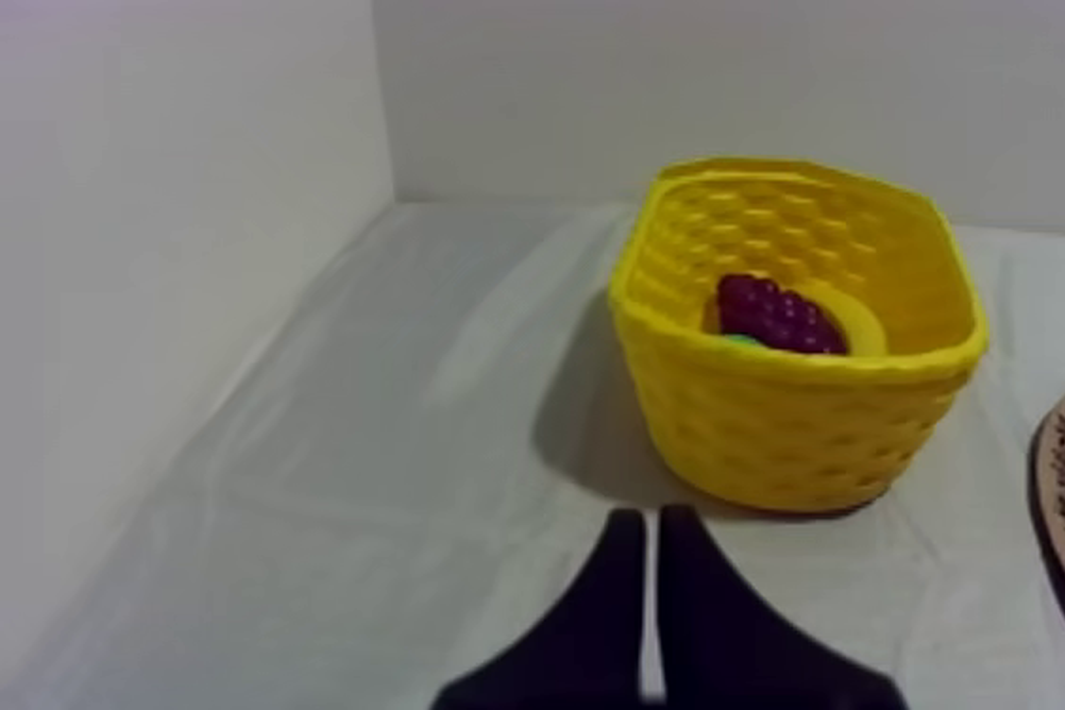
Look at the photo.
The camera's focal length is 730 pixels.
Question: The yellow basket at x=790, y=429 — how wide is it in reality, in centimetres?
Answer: 16.8

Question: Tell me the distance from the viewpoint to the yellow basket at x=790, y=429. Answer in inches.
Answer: 12.4

